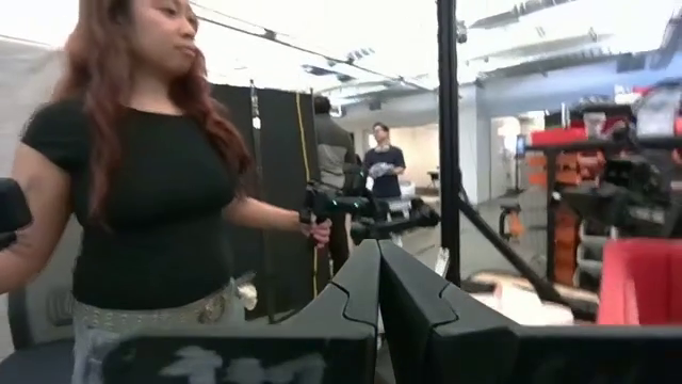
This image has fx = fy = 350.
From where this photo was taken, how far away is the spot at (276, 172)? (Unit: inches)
About 97.5 in from the camera.
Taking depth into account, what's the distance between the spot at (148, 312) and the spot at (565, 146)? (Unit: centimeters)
The distance is about 232.0 cm.
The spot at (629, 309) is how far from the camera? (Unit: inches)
It's roughly 11.5 in from the lens.
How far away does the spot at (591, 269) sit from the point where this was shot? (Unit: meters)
It's about 1.867 m away.
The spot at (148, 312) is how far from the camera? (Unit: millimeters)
Somewhere near 654 mm.
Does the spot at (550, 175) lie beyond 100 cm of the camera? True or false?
true
